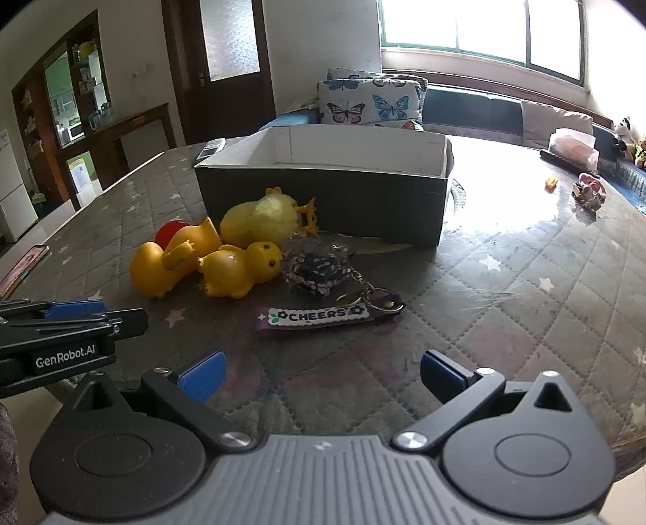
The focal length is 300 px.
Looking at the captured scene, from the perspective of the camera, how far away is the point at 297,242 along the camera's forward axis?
0.815 feet

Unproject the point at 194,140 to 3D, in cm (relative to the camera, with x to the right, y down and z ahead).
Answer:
(-110.4, -119.6, 223.0)

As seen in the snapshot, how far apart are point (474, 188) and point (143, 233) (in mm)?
467

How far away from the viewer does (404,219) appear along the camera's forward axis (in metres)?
0.266

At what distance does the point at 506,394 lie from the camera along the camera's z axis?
0.074 metres

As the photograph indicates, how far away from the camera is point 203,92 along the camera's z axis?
6.834 ft

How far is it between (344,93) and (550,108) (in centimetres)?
138.0

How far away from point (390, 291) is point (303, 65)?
2.105 m

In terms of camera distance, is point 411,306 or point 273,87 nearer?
point 411,306

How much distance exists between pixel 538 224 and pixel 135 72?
298.9cm

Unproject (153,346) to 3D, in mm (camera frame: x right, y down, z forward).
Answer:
(-135, 54, 209)

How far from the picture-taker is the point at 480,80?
5.376 feet

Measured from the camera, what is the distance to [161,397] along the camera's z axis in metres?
0.067

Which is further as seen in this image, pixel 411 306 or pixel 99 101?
pixel 99 101

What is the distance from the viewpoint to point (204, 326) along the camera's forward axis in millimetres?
224

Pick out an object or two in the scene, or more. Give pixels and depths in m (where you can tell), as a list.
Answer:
- tissue box [573,147]
- fuzzy yellow chick [259,219]: 0.244 m
- grey open box [323,201]: 0.284 m
- red ball [171,232]
- glitter pouch [314,264]: 0.231 m

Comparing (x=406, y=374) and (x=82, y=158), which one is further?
(x=82, y=158)

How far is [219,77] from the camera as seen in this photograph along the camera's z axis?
208.1 cm
